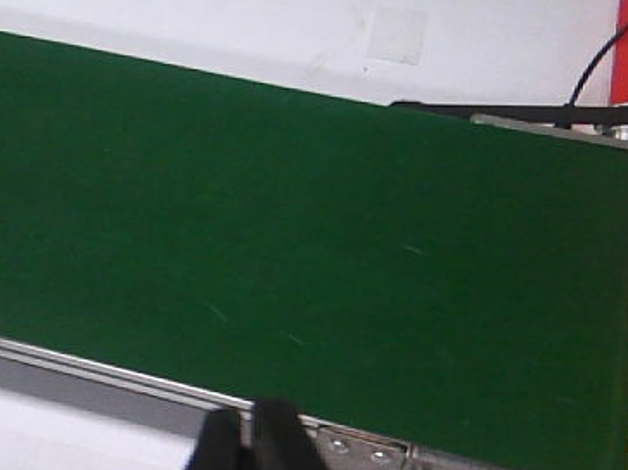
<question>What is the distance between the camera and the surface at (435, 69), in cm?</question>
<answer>48.7 cm</answer>
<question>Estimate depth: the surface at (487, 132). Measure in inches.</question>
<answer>15.0 in</answer>
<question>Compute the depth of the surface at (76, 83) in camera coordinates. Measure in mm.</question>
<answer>387 mm</answer>
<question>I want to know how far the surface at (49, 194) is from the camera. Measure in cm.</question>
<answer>35.8 cm</answer>
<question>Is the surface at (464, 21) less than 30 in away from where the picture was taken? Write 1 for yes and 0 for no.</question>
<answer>1</answer>
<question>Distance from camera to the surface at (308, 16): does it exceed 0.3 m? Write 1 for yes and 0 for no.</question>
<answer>1</answer>
